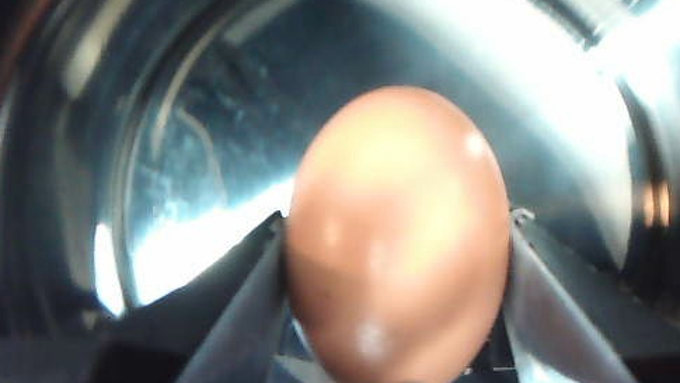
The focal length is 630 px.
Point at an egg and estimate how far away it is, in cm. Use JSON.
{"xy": [397, 251], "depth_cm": 10.0}
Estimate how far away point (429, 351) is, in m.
0.100
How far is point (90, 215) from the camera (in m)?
0.151
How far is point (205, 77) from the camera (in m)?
0.159
